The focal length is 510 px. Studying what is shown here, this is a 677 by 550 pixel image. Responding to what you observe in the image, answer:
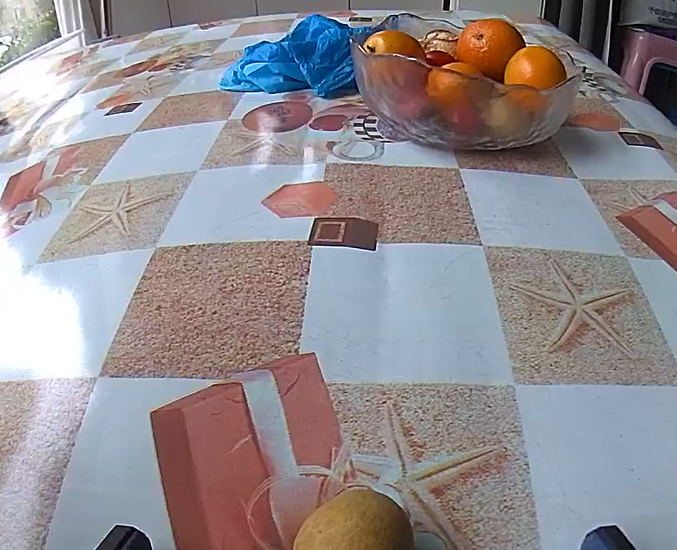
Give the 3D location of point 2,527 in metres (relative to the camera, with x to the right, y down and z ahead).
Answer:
(-0.097, 0.064, 0.106)

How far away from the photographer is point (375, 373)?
0.474ft

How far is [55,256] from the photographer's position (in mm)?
203

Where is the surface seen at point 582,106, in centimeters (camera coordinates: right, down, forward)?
(16.3, -12.5, 31.0)

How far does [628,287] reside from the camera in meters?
0.171

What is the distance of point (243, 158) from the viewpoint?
25.5 cm

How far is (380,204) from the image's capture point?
21.5cm

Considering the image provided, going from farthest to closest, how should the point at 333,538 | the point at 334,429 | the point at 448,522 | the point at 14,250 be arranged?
the point at 14,250 > the point at 334,429 > the point at 448,522 > the point at 333,538

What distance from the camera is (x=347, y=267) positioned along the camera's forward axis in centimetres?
18.1

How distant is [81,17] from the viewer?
1.391 m

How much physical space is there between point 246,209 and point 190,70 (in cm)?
26.4

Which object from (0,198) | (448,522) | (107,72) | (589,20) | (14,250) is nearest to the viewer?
(448,522)

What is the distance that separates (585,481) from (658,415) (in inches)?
1.47

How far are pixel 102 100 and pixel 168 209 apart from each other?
0.754 ft

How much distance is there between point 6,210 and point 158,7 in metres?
1.519

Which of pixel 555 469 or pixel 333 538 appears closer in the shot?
pixel 333 538

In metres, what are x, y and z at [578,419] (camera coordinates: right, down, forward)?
(0.068, 0.039, 0.128)

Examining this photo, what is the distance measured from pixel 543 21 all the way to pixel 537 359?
58.6 centimetres

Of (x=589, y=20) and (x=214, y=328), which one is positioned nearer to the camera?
(x=214, y=328)

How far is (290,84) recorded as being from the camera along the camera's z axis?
334mm

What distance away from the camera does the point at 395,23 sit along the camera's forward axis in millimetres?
293

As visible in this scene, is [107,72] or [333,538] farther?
[107,72]

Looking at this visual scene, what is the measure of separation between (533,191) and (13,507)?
239 millimetres
